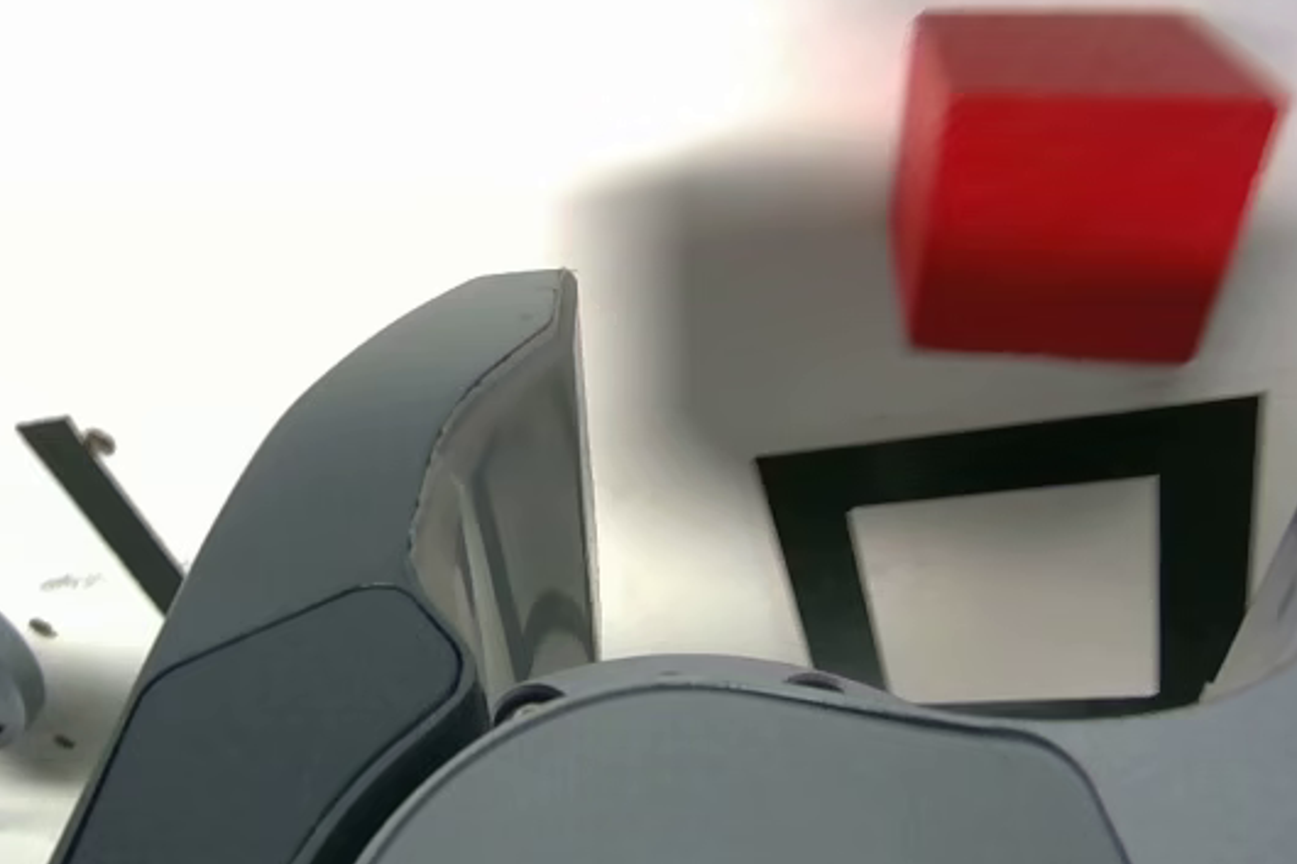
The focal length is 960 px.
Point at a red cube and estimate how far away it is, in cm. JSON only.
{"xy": [1075, 184], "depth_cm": 12.3}
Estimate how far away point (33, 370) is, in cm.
24.3
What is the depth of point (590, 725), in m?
0.060
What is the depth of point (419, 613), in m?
0.073
